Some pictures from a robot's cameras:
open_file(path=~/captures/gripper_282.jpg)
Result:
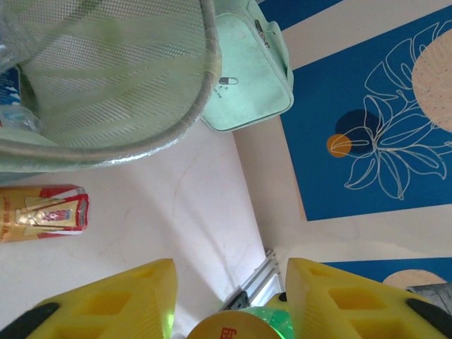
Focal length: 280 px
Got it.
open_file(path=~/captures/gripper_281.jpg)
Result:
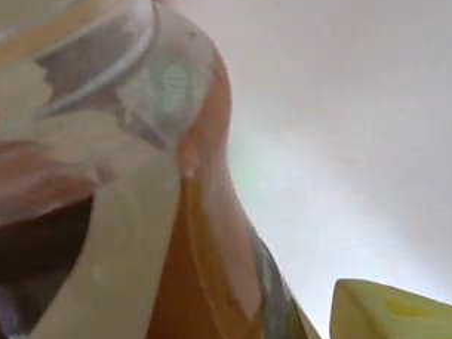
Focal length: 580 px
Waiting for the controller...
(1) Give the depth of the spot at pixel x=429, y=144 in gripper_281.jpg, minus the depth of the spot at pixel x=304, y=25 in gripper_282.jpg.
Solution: -0.442 m
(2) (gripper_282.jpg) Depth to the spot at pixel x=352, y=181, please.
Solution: Approximately 0.713 m
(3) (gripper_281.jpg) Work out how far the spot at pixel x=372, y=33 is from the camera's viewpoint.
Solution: Approximately 0.273 m
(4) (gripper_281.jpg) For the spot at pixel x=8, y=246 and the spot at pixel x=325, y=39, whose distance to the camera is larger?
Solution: The spot at pixel x=325, y=39
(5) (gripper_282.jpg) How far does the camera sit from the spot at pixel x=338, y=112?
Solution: Approximately 0.705 m
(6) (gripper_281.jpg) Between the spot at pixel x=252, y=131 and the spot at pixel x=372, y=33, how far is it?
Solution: Approximately 0.081 m
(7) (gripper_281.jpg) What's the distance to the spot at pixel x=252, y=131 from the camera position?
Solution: Approximately 0.316 m
